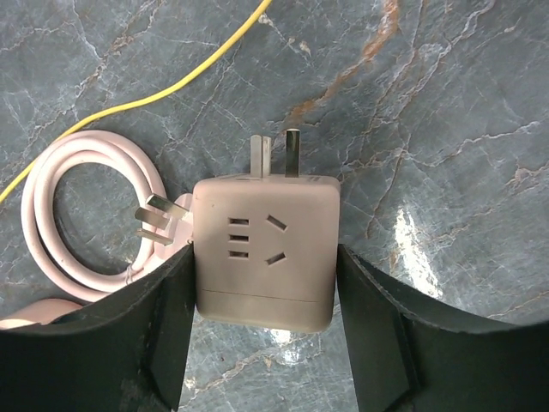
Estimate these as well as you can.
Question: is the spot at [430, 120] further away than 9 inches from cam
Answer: No.

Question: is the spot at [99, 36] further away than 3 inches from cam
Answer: Yes.

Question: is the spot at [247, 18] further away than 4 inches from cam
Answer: Yes.

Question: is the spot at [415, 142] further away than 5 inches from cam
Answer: Yes.

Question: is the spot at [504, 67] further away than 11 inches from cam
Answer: No.

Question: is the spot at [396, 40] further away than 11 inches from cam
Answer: No.

